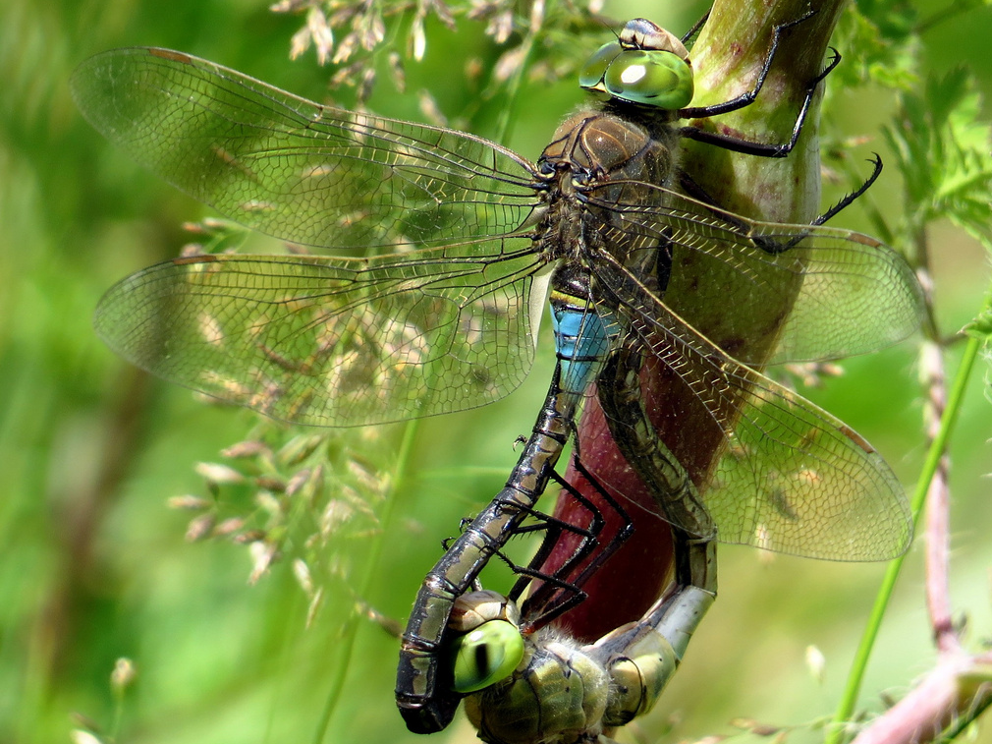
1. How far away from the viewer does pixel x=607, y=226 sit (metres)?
0.135 metres
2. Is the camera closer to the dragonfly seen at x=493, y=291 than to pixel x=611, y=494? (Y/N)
N
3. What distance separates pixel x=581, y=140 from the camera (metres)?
0.133 metres
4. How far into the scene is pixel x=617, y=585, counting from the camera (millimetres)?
113 millimetres
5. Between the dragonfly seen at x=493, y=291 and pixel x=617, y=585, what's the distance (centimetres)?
4.5 centimetres
